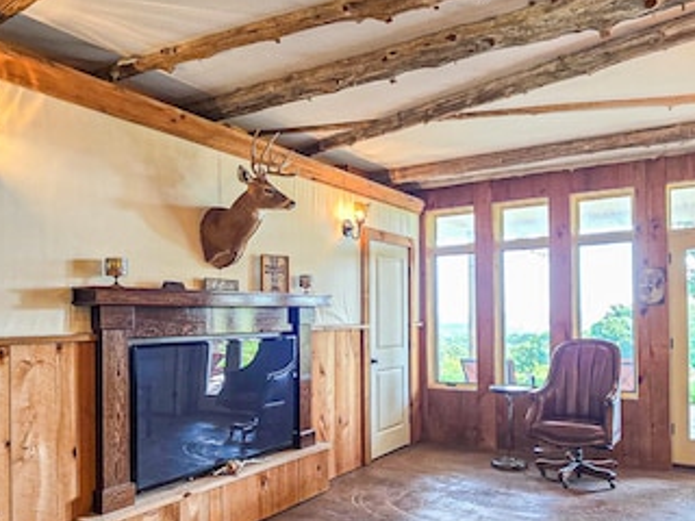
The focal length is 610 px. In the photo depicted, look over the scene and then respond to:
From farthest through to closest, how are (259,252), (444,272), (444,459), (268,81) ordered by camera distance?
(444,272), (444,459), (259,252), (268,81)

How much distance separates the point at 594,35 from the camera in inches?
128

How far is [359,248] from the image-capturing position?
217 inches

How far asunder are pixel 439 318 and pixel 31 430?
4.36 metres

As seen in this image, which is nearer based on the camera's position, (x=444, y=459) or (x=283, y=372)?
(x=283, y=372)

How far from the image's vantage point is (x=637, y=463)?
5.16m

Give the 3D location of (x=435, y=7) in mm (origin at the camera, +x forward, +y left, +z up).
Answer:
(2839, -413, 1146)

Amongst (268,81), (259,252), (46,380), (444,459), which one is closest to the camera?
(46,380)

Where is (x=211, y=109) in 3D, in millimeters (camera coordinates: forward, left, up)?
(4070, 861, 959)

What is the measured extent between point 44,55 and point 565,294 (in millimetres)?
4597

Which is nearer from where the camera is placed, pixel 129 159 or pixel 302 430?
pixel 129 159

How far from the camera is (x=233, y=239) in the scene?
394 cm

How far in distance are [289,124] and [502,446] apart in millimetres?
3705

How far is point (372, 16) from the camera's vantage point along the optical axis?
9.03 ft

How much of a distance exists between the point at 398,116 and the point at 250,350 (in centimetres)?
196

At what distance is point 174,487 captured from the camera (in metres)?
3.56

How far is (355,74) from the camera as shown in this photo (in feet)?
11.2

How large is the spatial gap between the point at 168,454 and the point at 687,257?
14.7 feet

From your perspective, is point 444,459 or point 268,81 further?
point 444,459

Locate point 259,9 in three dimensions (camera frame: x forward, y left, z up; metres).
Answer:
(2.87, 0.39, 1.13)

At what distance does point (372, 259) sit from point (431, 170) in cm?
106

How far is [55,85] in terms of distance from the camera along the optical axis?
10.5 feet

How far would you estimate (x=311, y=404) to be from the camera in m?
4.73
